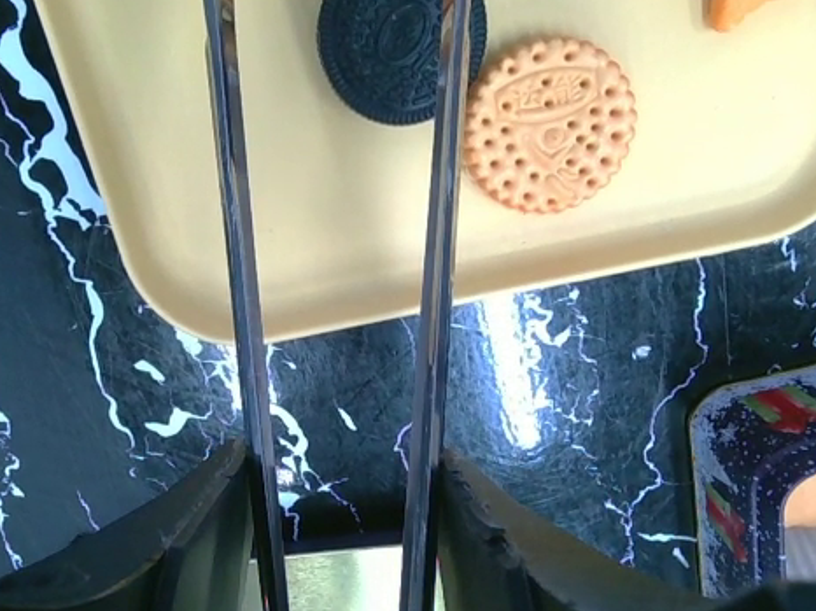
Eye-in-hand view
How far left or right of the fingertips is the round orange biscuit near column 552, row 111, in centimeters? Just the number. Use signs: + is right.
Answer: 5.6
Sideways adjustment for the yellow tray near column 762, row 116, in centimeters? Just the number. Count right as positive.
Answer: 12.0
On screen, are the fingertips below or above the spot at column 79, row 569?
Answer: above
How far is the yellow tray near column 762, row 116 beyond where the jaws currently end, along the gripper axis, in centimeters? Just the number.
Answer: 10.3
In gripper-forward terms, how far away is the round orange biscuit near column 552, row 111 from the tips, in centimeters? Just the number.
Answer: 9.4
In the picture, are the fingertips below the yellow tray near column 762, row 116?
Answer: yes
